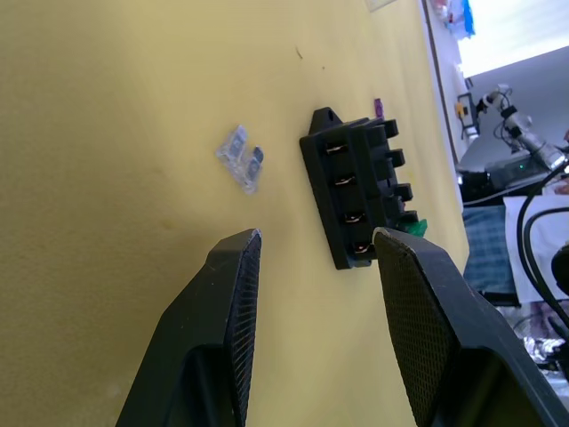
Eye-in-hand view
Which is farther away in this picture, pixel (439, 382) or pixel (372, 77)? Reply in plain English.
That's pixel (372, 77).
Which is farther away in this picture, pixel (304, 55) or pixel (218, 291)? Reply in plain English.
That's pixel (304, 55).
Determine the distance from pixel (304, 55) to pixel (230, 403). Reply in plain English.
I get 5.5 inches.
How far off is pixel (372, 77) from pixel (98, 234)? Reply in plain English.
~8.4 inches
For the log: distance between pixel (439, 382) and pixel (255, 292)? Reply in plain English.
They're about 1.7 inches apart.
